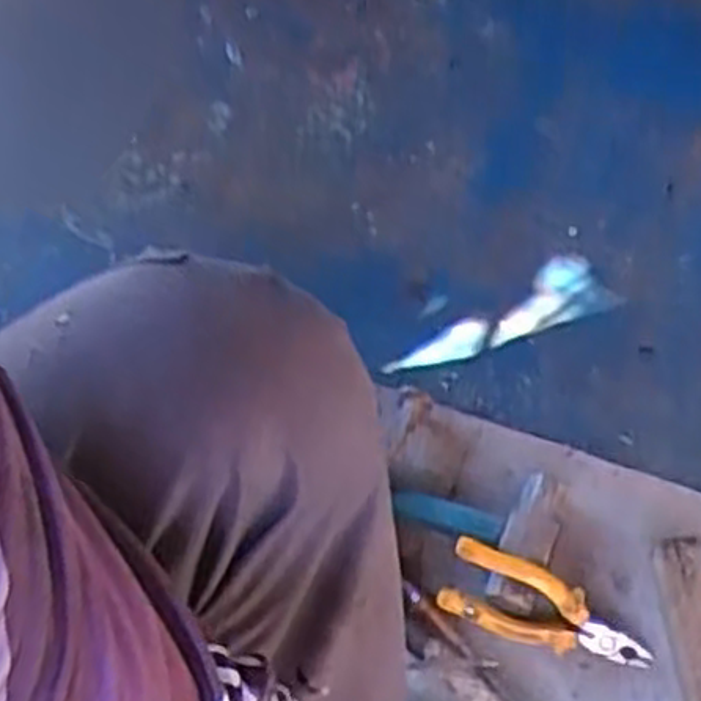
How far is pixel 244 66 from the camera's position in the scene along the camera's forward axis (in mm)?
1157

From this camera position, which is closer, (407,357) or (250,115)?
(407,357)

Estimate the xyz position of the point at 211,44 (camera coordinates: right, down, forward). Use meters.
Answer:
(-0.146, -0.322, 1.178)

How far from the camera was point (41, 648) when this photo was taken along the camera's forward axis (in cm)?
29.8

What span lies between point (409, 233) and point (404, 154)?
0.076m

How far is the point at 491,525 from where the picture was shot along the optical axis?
81.8 cm

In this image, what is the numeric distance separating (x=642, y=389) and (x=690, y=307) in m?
0.100

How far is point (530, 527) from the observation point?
82.2 centimetres

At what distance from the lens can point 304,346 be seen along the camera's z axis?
40.2 cm

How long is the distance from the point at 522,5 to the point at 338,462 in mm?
871

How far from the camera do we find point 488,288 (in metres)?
1.032

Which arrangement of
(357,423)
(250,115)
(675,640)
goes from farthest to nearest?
(250,115)
(675,640)
(357,423)

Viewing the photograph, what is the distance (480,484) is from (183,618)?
58.4cm

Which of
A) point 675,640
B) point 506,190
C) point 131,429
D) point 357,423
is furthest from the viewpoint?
point 506,190

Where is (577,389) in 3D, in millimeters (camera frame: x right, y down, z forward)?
(193, 33, 928)

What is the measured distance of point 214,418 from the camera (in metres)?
0.368

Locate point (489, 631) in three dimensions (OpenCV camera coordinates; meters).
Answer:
(0.103, 0.207, 0.801)

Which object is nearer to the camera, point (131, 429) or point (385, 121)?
point (131, 429)

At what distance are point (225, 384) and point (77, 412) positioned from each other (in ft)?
0.169

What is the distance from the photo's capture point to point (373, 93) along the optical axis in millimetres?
1117

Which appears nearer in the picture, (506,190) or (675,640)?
(675,640)

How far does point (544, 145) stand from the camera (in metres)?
1.121

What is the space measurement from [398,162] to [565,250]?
0.633ft
